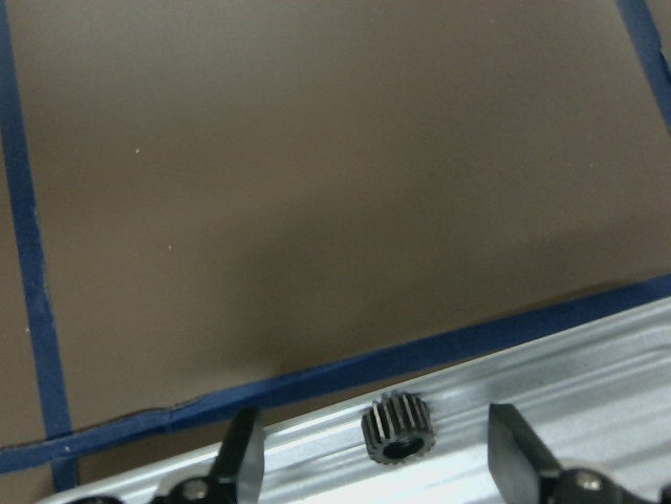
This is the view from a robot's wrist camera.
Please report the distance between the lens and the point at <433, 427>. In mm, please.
Roughly 162 millimeters from the viewpoint.
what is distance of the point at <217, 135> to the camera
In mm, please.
Somewhere near 190 millimeters.
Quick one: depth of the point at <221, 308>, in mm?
It's roughly 180 millimeters from the lens.
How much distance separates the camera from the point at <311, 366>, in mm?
The depth is 174 millimeters.
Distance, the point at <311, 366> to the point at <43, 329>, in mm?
It comes to 104 millimeters.
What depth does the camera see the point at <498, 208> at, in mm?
Estimated at 175 millimeters.
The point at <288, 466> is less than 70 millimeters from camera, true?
no
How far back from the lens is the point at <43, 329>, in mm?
The camera is 185 millimeters from the point at <43, 329>.
